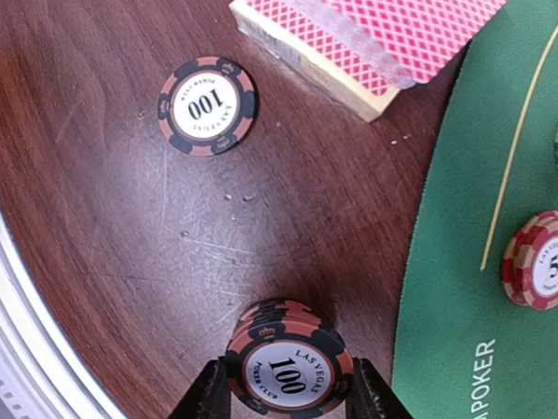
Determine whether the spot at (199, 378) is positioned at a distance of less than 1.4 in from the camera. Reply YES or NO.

NO

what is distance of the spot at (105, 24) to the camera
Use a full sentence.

From the lens, the spot at (105, 24) is about 4.6 in away.

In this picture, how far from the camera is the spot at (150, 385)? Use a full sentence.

The spot at (150, 385) lies at roughly 5.3 in from the camera.

